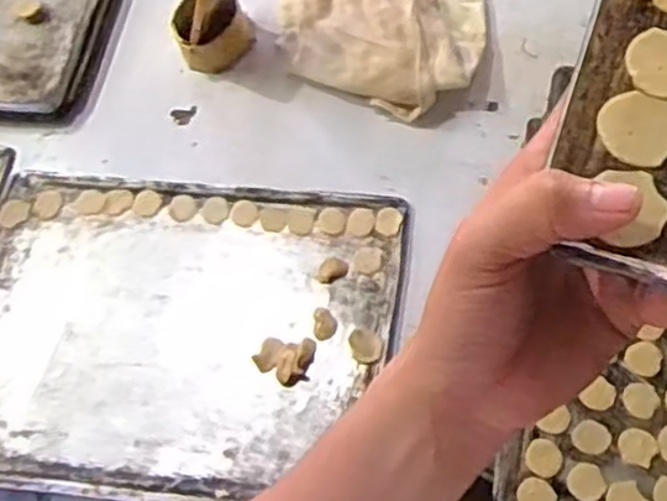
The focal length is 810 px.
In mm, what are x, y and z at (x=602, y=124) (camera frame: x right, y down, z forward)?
(103, -48, 297)

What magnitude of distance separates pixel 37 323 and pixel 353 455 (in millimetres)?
616

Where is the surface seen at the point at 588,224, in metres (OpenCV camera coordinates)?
(0.087, -0.009, 0.266)

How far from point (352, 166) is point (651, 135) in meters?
0.707

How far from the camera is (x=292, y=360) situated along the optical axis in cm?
81.4

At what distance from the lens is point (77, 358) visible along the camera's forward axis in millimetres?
879

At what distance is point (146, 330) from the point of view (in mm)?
884

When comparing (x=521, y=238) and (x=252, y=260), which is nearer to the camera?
(x=521, y=238)

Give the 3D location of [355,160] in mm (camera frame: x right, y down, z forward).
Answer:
(29, -111, 988)

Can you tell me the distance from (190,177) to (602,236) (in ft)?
2.400

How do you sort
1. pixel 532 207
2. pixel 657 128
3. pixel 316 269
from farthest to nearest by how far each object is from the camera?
pixel 316 269, pixel 657 128, pixel 532 207

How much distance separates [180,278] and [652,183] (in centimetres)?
67.1

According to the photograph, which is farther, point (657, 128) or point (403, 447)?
point (403, 447)

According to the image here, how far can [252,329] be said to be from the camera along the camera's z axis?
84.7 centimetres

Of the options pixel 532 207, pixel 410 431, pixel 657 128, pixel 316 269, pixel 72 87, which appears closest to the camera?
pixel 532 207

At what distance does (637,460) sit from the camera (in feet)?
2.139

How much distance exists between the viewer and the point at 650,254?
0.275 meters

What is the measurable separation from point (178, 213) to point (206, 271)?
75mm

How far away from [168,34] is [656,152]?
2.571ft

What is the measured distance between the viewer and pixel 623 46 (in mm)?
306

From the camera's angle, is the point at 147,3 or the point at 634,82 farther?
the point at 147,3

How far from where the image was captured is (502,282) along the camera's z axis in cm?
28.6

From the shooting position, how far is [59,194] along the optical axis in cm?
94.7
